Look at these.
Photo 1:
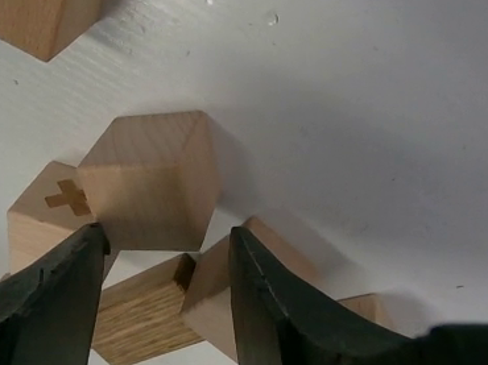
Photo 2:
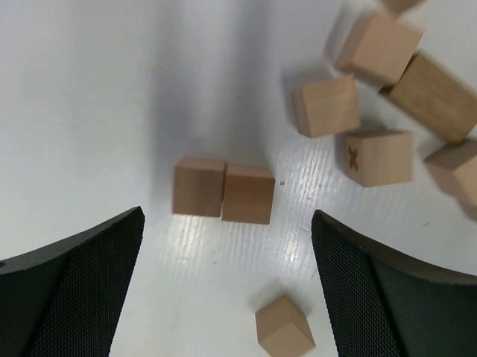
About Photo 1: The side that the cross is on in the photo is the left.
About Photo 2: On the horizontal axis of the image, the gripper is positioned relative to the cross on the left.
